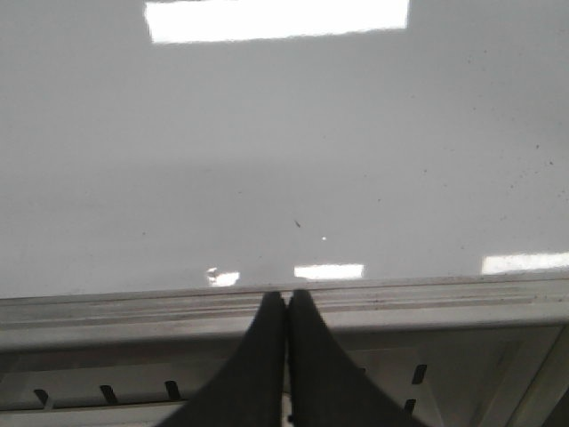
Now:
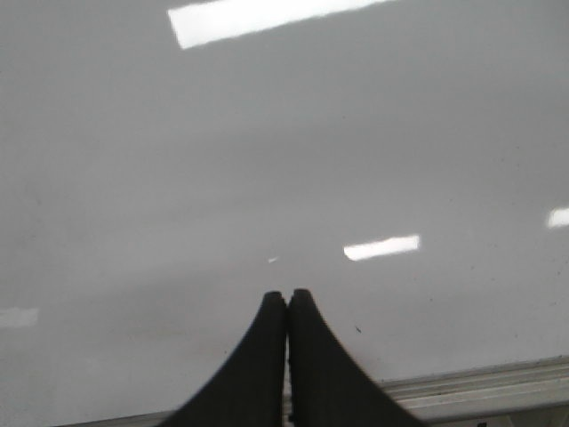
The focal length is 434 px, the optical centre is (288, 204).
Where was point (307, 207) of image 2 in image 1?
[258, 95]
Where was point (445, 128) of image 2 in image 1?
[414, 33]
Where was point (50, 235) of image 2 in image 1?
out of view
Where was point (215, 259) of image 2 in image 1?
[146, 139]
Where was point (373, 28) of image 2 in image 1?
out of view
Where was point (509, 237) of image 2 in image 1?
[465, 156]
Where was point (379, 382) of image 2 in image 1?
[311, 288]
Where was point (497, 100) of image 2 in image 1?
[468, 12]
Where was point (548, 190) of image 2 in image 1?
[508, 111]
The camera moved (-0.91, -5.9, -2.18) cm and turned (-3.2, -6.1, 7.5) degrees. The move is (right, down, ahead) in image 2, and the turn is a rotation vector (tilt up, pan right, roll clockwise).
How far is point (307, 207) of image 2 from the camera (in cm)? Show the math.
In image 1: (258, 95)
Lens distortion: small
With the camera's turn undone = (258, 95) rotated by (3.2, 6.1, -7.5) degrees = (288, 71)
Shift in y = 71 - 207 = -136 px
Pixels from centre = 71 - 204 = -133 px
Depth = (focal length * move down - pixels from centre * move ahead) / shift = (434 * (-5.9) - (-133) * (-2.18)) / (-136) = (-2560.6 - 289.94) / (-136) = -2850.54 / (-136) = 21.0 cm
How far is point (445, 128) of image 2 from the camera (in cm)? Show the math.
In image 1: (414, 33)
Lens distortion: small
With the camera's turn undone = (414, 33) rotated by (3.2, 6.1, -7.5) degrees = (443, -22)
Shift in y = -22 - 128 = -150 px
Pixels from centre = -22 - 204 = -226 px
Depth = (focal length * move down - pixels from centre * move ahead) / shift = (434 * (-5.9) - (-226) * (-2.18)) / (-150) = (-2560.6 - 492.68) / (-150) = -3053.28 / (-150) = 20.4 cm
